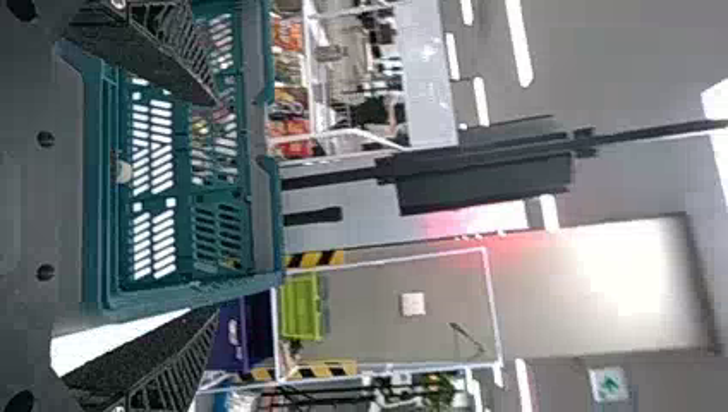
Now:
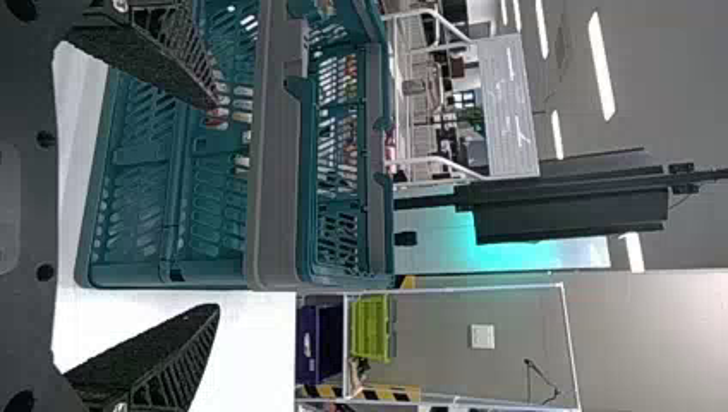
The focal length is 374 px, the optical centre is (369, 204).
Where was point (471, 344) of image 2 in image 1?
[402, 312]
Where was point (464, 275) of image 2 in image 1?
[394, 245]
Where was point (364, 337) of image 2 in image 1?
[295, 317]
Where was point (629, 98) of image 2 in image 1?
[545, 66]
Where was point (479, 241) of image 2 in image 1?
[403, 212]
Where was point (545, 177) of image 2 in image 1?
[461, 147]
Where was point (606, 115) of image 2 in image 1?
[524, 82]
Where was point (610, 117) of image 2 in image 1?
[528, 84]
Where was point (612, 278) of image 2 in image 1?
[528, 239]
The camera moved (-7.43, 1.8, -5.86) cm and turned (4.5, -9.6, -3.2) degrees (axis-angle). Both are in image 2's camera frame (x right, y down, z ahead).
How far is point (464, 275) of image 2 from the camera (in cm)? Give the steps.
Same point in image 1: (394, 245)
Lens distortion: small
With the camera's turn undone = (394, 245) rotated by (-4.5, 9.6, 3.2) degrees = (456, 280)
Shift in x = 456 - 464 = -8 px, too small to triangulate
Estimated depth ≈ 223.9 cm
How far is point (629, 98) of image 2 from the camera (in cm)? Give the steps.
Same point in image 1: (545, 66)
Lens distortion: small
With the camera's turn undone = (545, 66) rotated by (-4.5, 9.6, 3.2) degrees = (630, 99)
Shift in x = 630 - 629 = 1 px, too small to triangulate
Estimated depth ≈ 370.5 cm
